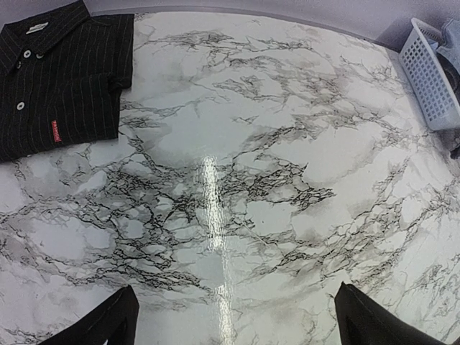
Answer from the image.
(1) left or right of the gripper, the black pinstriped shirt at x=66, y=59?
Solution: left
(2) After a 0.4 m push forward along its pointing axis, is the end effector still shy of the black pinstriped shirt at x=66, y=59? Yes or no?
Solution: No
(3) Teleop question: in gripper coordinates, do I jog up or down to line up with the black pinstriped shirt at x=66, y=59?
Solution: Up
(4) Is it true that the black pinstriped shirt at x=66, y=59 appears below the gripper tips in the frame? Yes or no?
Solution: No
